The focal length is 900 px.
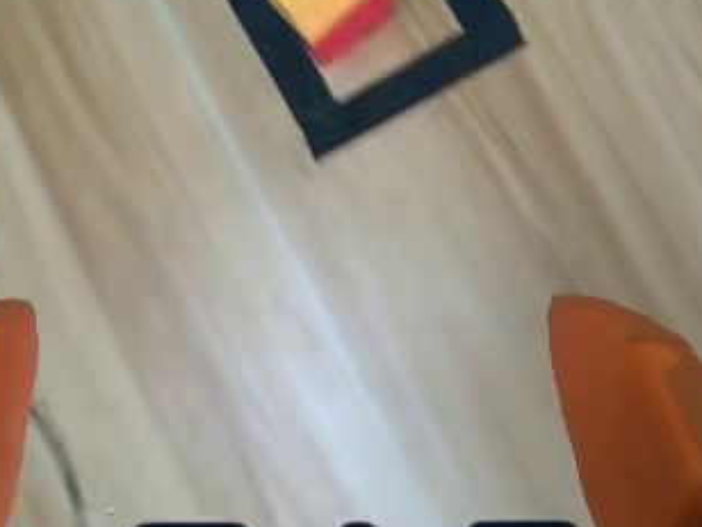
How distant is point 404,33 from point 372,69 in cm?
2.1

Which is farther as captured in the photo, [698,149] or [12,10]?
[12,10]

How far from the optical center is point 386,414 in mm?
384

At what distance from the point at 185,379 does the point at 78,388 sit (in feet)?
0.172

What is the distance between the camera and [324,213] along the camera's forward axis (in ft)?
1.299

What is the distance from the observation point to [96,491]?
39.8 centimetres

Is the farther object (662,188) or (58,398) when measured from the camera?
(58,398)

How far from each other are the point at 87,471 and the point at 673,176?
0.932 feet

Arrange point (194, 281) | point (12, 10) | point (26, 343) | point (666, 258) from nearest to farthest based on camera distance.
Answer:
point (26, 343)
point (666, 258)
point (194, 281)
point (12, 10)

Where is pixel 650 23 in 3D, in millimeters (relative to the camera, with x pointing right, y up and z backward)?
(123, 99, -385)

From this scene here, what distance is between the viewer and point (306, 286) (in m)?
0.394

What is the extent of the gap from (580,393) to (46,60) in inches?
14.02

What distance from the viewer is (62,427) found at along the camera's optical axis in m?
0.403

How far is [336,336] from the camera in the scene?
390mm

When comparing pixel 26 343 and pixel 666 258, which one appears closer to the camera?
pixel 26 343

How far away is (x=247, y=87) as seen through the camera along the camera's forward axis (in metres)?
0.406

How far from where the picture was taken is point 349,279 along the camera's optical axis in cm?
39.2

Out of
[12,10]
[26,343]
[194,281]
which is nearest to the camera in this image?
[26,343]

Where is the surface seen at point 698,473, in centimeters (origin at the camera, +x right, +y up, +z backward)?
(4.0, -2.4, -10.6)

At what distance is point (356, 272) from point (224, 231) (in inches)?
2.48

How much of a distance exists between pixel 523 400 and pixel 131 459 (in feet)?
0.573

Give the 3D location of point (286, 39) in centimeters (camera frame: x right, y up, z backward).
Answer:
(-3.0, 10.1, -40.6)

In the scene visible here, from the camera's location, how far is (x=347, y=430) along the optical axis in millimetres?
385
